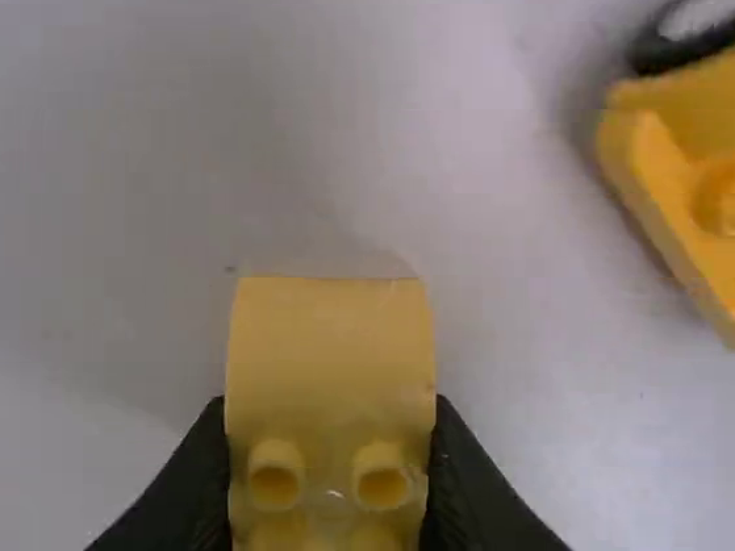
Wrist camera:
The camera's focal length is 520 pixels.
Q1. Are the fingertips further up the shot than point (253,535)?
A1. Yes.

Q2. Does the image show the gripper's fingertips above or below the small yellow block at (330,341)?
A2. The gripper's fingertips appear below the small yellow block at (330,341) in the image.

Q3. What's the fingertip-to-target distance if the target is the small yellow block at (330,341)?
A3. The small yellow block at (330,341) is 1.1 inches away.

